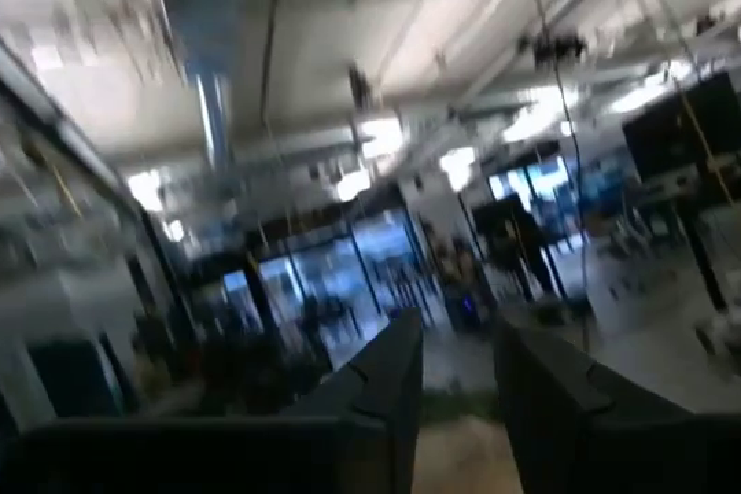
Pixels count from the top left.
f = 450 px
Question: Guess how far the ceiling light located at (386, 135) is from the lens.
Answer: It's 465.5cm away.

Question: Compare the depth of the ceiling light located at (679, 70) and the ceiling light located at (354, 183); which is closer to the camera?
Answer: The ceiling light located at (679, 70), I think.

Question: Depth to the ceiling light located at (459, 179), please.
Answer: Its depth is about 511.7cm.

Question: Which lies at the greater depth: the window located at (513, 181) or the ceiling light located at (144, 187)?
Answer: The window, it's more distant.

